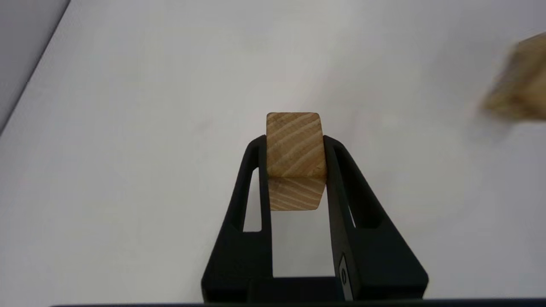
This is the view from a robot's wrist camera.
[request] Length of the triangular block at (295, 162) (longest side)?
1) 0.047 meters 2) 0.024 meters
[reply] 1
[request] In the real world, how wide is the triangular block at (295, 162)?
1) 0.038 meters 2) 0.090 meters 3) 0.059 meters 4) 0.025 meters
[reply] 4
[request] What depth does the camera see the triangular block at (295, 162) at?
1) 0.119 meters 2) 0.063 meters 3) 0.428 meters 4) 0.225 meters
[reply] 1
